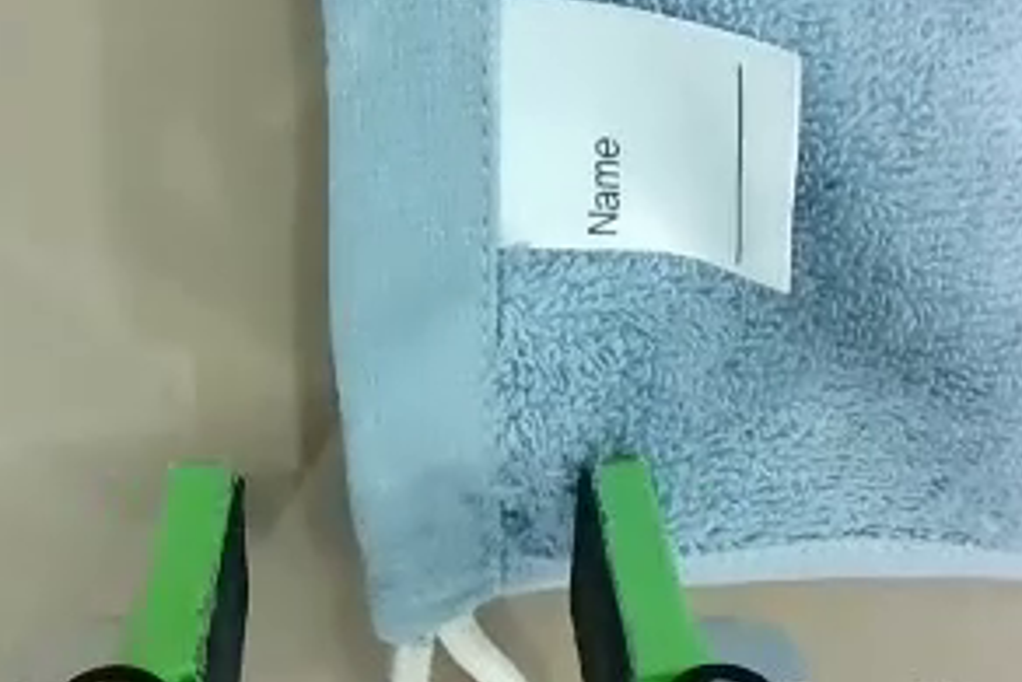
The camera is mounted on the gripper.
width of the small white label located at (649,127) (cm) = 3.3
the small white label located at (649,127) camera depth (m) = 0.138
